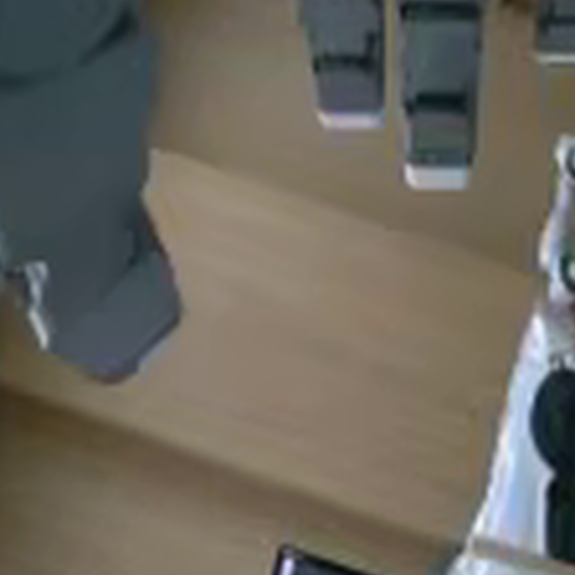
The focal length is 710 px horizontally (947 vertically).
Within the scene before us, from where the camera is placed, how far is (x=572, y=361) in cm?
103.3

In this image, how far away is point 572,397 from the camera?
888 millimetres

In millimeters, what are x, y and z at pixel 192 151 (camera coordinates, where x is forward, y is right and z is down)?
(3418, -433, -480)

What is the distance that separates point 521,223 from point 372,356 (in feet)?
2.920

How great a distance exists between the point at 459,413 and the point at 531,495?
1.650 metres

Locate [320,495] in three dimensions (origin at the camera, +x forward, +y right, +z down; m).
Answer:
(2.594, 0.126, 0.578)

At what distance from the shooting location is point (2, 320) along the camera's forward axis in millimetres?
2958

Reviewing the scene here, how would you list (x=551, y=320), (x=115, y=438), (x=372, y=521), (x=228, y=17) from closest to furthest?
1. (x=551, y=320)
2. (x=372, y=521)
3. (x=115, y=438)
4. (x=228, y=17)

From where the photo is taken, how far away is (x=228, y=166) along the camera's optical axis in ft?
11.045

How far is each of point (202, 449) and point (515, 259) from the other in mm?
1458

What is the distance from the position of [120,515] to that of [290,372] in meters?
0.755

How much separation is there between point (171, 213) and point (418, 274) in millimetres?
1041

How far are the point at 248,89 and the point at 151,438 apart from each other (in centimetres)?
138.6

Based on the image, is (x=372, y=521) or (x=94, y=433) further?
(x=94, y=433)

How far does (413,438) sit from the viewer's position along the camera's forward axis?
8.553 feet

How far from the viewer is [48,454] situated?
9.450 ft

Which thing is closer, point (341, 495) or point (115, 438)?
point (341, 495)

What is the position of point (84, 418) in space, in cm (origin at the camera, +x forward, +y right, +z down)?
(283.9, -76.8, 38.2)

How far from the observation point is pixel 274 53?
139.19 inches

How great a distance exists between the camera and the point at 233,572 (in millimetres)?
2641

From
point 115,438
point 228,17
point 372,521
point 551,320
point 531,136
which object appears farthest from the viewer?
point 228,17

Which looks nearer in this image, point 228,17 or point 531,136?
point 531,136

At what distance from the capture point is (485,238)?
306.2cm
